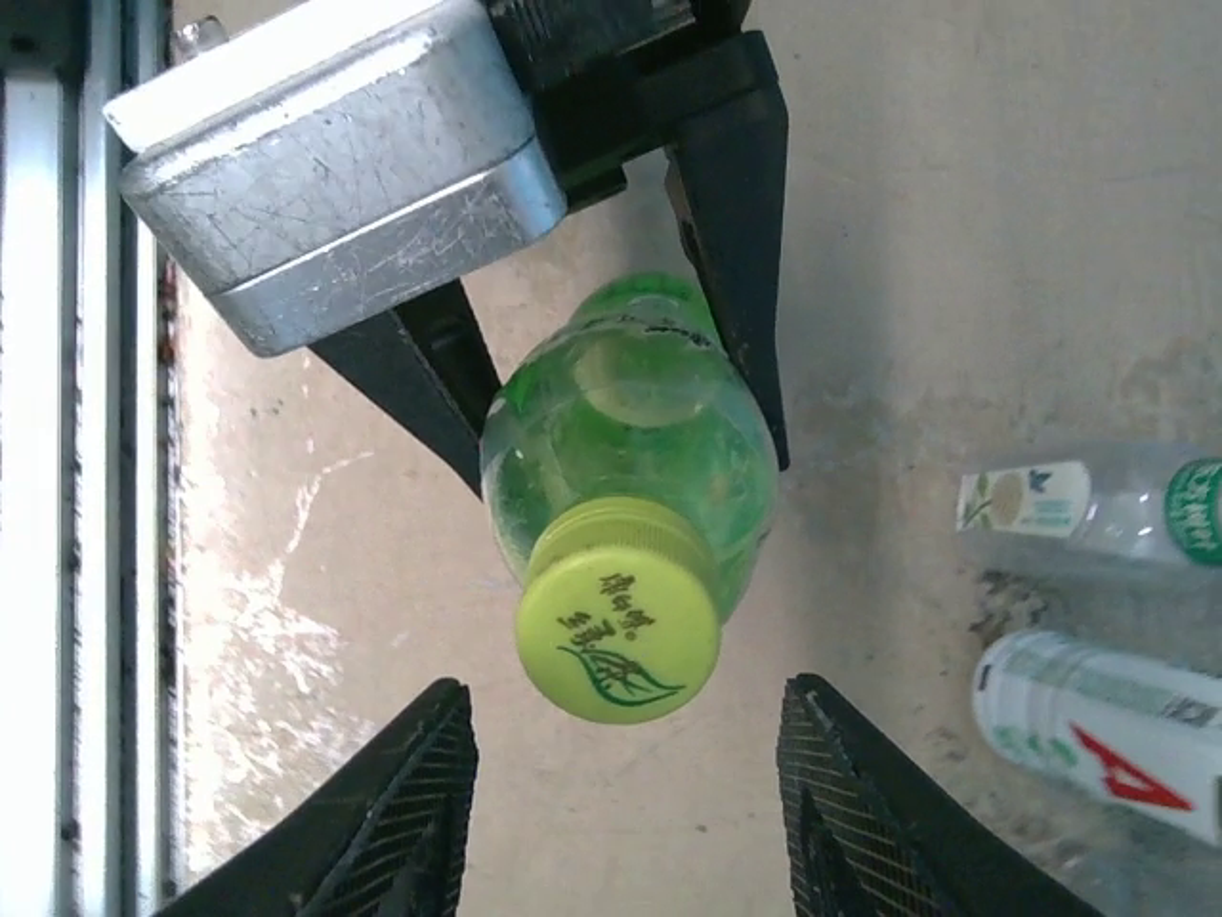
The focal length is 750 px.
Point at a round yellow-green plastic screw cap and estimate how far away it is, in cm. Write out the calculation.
Pixel: (617, 612)
Endpoints: (617, 497), (617, 723)
Size in pixels = 723 − 497 = 226 px
Physical size ≈ 3.2 cm
Distance from the camera = focal length × physical size ÷ size in pixels = 750 × 3.2 ÷ 226 = 10.6 cm
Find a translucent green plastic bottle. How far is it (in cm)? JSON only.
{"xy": [631, 459], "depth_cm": 13.5}
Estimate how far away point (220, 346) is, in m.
0.321
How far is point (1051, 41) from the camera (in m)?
0.408
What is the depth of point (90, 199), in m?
0.315
